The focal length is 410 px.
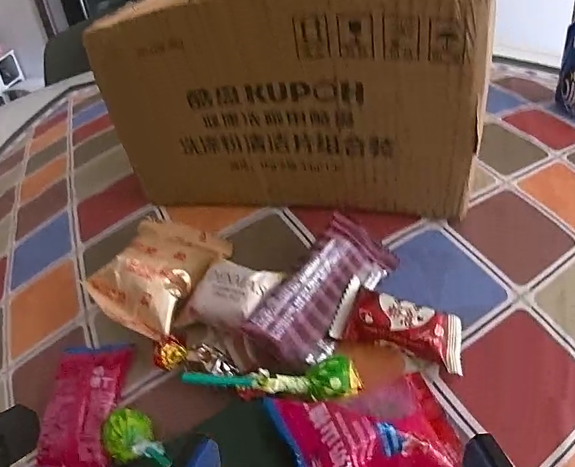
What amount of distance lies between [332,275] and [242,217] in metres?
0.100

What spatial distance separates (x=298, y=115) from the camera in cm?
22.2

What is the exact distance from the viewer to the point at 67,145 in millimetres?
477

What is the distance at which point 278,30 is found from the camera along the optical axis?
0.188 meters

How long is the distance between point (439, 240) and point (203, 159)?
15.8cm

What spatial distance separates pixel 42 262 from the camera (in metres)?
0.302

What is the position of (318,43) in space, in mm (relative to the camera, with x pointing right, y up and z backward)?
(12, 95, -188)

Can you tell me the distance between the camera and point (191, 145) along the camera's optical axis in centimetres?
25.8

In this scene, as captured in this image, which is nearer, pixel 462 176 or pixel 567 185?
pixel 462 176

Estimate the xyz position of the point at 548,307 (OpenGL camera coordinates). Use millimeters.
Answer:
(141, -35, -189)

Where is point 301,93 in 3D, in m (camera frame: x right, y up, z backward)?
(0.006, 0.075, -0.212)

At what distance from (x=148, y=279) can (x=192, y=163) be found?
0.092m

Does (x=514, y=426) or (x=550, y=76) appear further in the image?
(x=550, y=76)

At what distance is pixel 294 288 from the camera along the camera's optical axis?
19.6 centimetres

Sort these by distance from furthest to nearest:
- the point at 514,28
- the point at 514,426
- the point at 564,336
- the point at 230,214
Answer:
the point at 514,28 → the point at 230,214 → the point at 564,336 → the point at 514,426

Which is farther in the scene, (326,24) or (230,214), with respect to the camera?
(230,214)

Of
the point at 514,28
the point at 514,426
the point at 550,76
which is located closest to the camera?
the point at 514,426

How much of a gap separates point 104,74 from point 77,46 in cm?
85.6

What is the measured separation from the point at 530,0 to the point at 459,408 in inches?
54.90

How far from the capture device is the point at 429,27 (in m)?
0.165

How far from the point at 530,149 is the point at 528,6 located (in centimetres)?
114.7

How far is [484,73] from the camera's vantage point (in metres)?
0.175

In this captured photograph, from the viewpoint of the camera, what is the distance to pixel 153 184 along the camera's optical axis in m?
0.293
